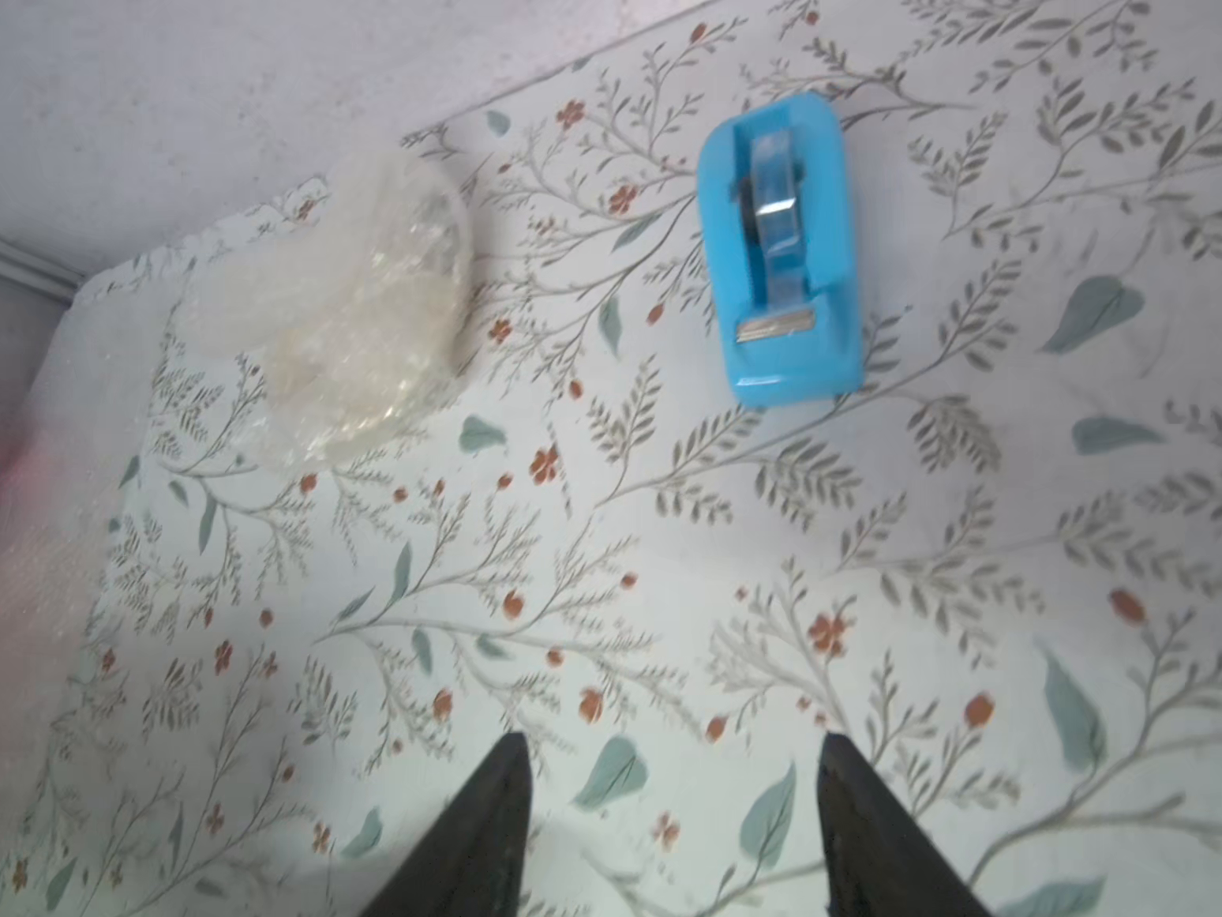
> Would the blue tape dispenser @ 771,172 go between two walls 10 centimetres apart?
yes
